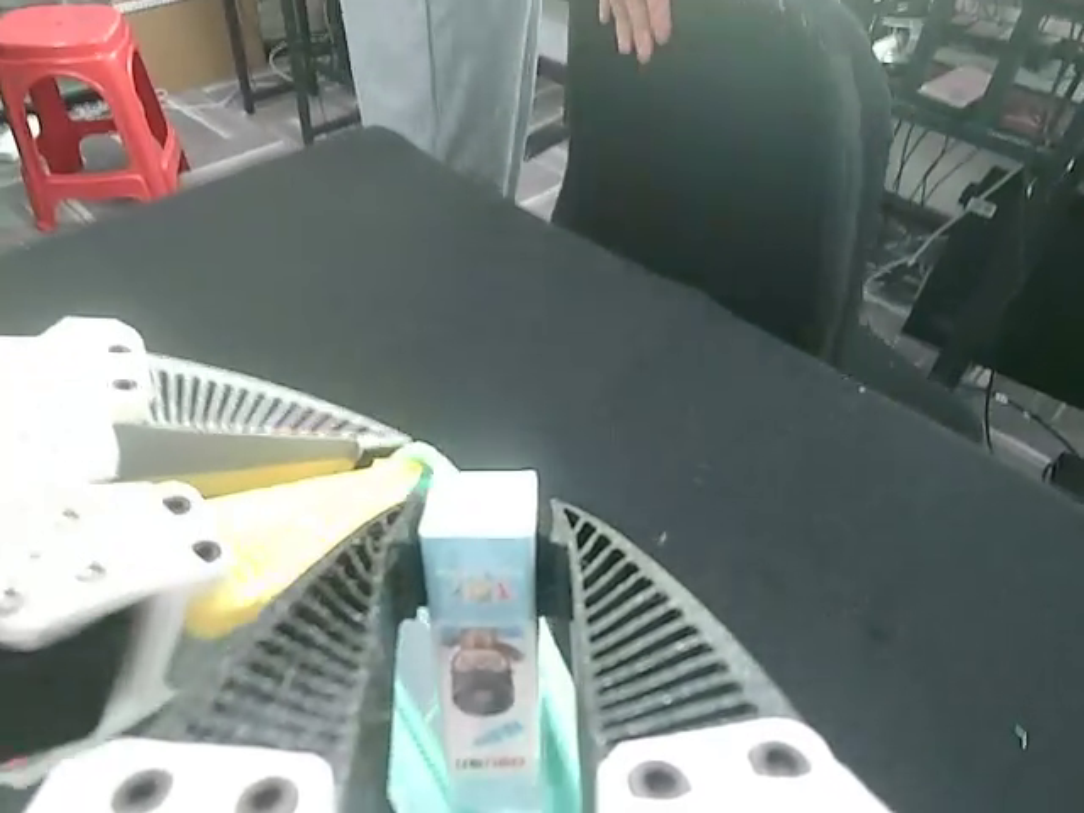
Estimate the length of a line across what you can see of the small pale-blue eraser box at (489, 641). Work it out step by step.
Physical span ≈ 1.6 cm
Endpoints: (433, 642), (535, 641)
Span in the image = √((535 − 433)² + (642 − 641)²) = 102 px
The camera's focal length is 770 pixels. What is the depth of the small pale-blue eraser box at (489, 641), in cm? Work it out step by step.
Distance from the camera = focal length × physical span / span in the image = 770 × 1.6 / 102 = 12.1 cm
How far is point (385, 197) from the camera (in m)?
0.691
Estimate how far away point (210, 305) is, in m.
0.580
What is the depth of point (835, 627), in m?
0.410
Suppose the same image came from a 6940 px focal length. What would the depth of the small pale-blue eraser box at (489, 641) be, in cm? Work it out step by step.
Distance from the camera = focal length × physical span / span in the image = 6940 × 1.6 / 102 = 108.9 cm
